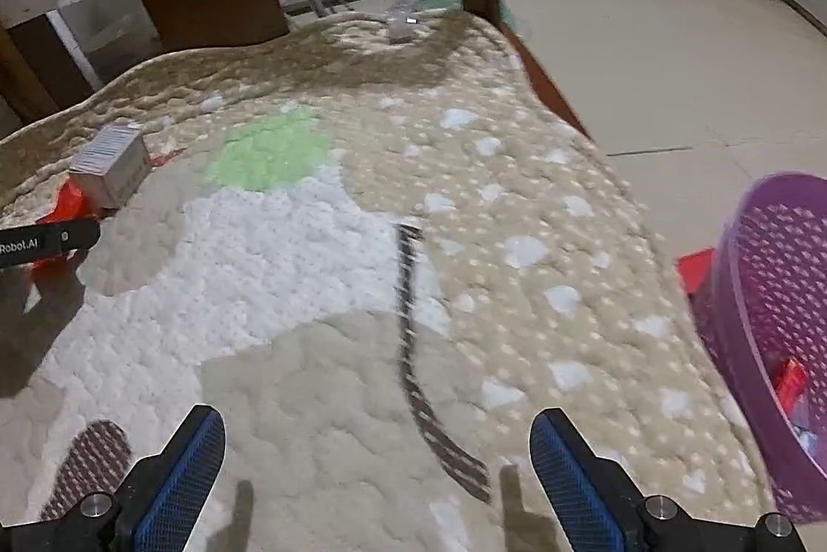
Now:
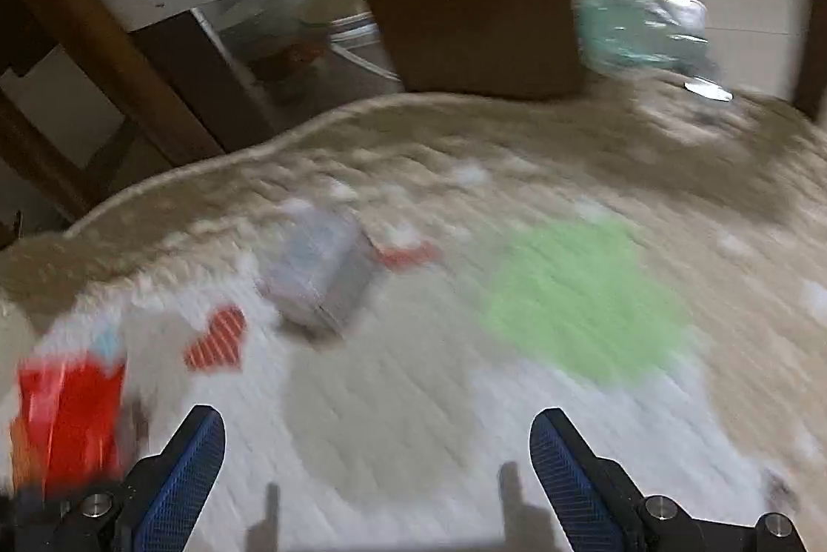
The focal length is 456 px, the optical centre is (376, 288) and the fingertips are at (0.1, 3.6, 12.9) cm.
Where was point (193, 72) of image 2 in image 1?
[48, 62]
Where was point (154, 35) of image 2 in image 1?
[23, 33]
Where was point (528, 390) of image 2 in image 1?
[218, 202]
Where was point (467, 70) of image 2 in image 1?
[205, 30]
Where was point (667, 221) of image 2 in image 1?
[342, 101]
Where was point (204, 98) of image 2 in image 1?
[53, 78]
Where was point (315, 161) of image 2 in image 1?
[116, 107]
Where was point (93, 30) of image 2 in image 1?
out of view
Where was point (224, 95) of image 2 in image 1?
[70, 81]
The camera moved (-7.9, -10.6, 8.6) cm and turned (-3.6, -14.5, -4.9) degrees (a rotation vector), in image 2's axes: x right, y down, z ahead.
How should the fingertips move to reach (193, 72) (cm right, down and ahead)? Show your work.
Match in image 1: (48, 62)
Lens distortion: too large to triangulate
Estimated depth ≈ 24.6 cm
Right of the camera ≈ -11.5 cm
Down from the camera ≈ -13.5 cm
From the fingertips = (right, down, depth) - fingertips = (-11.5, -13.5, 24.6) - (0.1, 3.6, 12.9) = (-11.6, -17.1, 11.7) cm
Between the fingers? no
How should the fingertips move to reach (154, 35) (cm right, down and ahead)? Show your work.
Match in image 1: (23, 33)
Lens distortion: too large to triangulate
Estimated depth ≈ 20.7 cm
Right of the camera ≈ -12.6 cm
Down from the camera ≈ -14.3 cm
From the fingertips = (right, down, depth) - fingertips = (-12.6, -14.3, 20.7) - (0.1, 3.6, 12.9) = (-12.7, -17.9, 7.8) cm
Between the fingers? no
